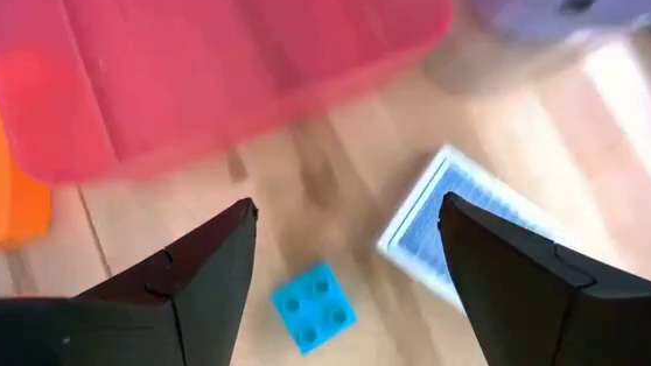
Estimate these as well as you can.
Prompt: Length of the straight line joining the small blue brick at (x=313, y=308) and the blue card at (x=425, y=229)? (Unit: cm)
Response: 6.8

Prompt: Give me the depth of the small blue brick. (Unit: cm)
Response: 18.0

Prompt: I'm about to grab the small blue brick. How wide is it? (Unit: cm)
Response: 3.2

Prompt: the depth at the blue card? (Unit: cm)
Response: 19.2

